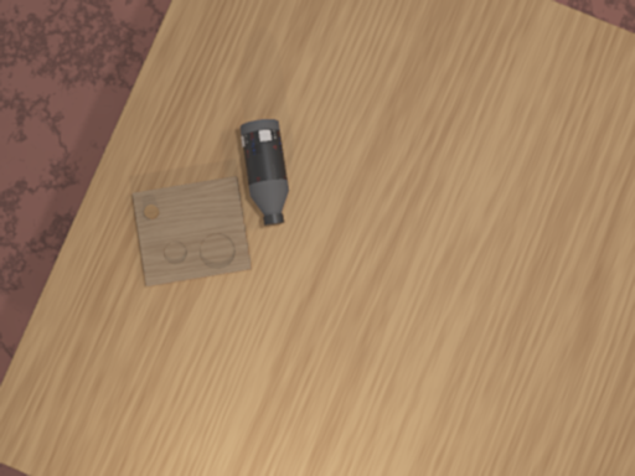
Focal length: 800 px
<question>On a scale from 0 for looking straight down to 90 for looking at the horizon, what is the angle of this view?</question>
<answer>4 deg.</answer>
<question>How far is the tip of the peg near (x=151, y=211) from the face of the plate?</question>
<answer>0.9 centimetres.</answer>
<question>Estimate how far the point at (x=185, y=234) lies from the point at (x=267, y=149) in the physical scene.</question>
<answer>17.3 centimetres.</answer>
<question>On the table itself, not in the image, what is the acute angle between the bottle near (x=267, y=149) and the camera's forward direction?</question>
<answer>7 deg.</answer>
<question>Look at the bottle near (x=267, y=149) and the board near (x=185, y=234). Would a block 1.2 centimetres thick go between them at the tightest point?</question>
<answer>Yes.</answer>
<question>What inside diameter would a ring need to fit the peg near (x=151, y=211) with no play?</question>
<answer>2.0 centimetres.</answer>
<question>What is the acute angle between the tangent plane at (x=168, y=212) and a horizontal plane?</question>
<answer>0 deg.</answer>
